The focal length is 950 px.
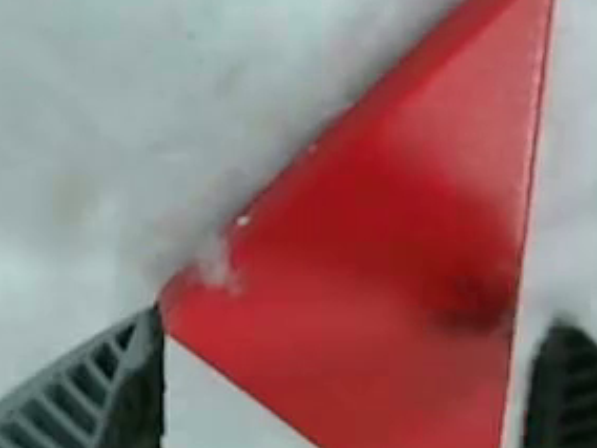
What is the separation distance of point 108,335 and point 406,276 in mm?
40

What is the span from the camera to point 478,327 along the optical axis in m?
0.132

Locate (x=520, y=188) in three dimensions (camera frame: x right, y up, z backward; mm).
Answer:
(28, 5, -121)

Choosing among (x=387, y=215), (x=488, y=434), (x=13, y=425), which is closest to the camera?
(x=13, y=425)

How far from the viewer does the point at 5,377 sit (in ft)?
0.466

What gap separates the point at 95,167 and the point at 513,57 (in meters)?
0.056

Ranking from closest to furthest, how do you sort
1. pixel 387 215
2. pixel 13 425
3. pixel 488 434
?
pixel 13 425, pixel 387 215, pixel 488 434

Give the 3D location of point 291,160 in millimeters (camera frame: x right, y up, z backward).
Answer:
(-1, 9, -128)

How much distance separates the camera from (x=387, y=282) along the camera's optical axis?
12.7 centimetres

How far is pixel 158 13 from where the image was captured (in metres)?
0.118

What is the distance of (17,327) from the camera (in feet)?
0.453

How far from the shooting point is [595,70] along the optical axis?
0.412ft

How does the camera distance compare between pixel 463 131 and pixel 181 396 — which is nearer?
pixel 463 131

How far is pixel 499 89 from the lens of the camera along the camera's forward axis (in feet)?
0.380

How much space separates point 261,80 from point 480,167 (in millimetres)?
30

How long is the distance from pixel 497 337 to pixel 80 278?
0.059m

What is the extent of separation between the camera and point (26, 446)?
99 mm

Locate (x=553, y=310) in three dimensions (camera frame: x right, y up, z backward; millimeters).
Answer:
(37, -12, -143)

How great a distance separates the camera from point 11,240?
131 mm

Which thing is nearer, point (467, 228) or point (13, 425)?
point (13, 425)

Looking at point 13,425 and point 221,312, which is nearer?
point 13,425

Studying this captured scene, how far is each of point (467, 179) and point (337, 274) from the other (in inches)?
0.82
